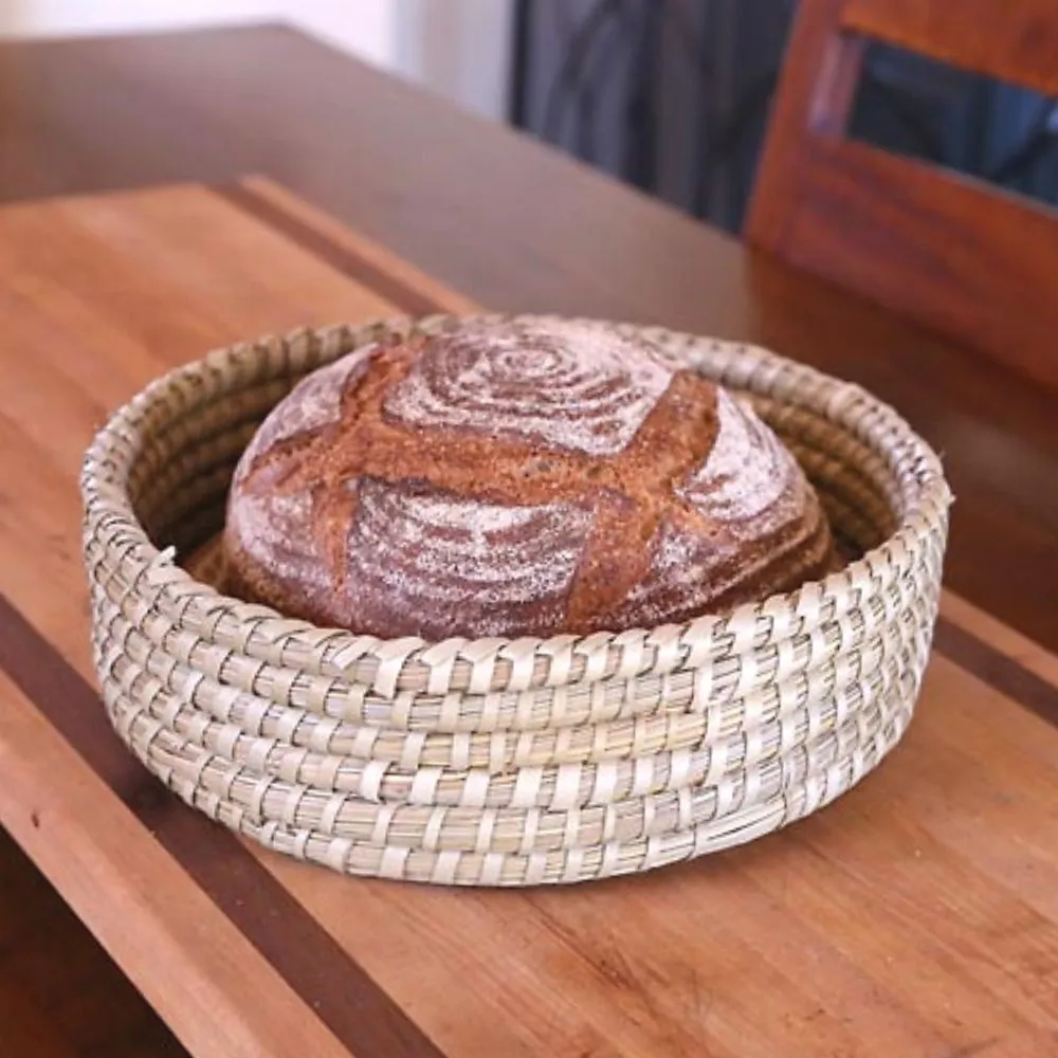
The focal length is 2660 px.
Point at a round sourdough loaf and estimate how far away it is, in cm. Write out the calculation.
Position in the image: (516, 489)
Endpoints: (233, 489), (813, 493)
Span in the image = sqrt((813 - 233)**2 + (493 - 489)**2) = 580 px
Real span ~ 20.6 cm
Depth = focal length * real span / span in the image = 2660 * 20.6 / 580 = 94.5 cm
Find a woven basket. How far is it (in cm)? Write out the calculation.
Position in the image: (507, 704)
Endpoints: (94, 646), (919, 666)
Span in the image = sqrt((919 - 94)**2 + (666 - 646)**2) = 825 px
Real span ~ 28.1 cm
Depth = focal length * real span / span in the image = 2660 * 28.1 / 825 = 90.6 cm
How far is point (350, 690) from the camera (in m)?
0.878
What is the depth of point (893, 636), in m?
0.941
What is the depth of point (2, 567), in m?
1.105
